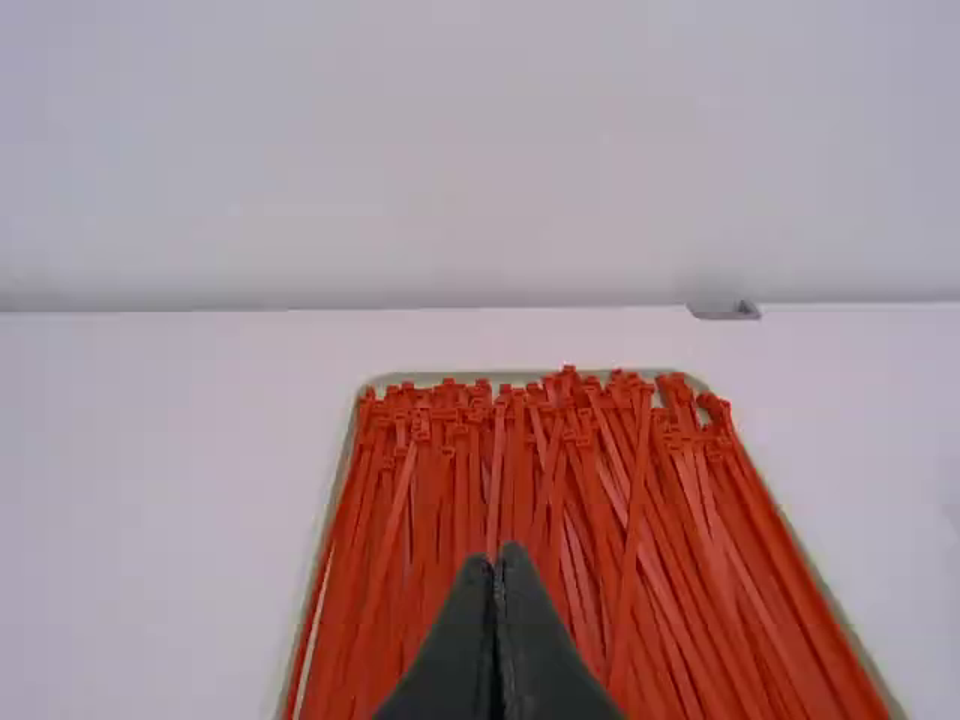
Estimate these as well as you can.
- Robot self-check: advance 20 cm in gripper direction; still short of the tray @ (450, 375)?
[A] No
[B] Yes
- B
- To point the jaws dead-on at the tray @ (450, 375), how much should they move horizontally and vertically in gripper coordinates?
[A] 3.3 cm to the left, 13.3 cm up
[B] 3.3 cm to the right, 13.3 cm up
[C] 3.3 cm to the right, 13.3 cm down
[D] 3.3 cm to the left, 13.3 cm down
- D
